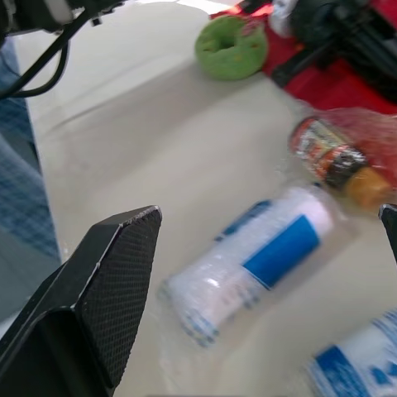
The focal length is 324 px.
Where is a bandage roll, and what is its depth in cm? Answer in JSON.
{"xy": [256, 261], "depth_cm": 17.1}
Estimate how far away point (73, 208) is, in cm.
22.8
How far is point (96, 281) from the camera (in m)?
0.061
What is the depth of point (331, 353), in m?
0.137
